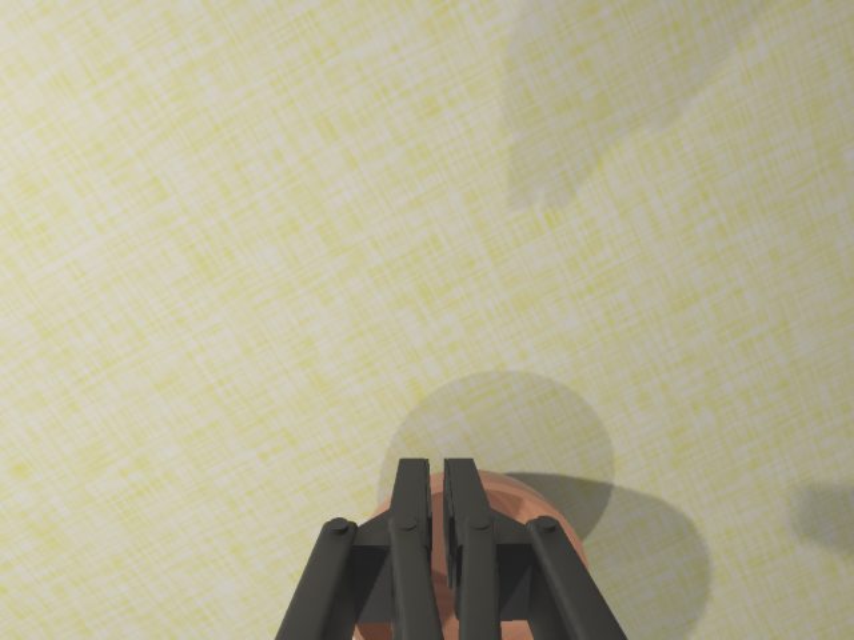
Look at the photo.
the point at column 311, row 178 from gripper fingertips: 132 millimeters
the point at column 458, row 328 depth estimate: 257 millimeters
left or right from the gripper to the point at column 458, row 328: Right
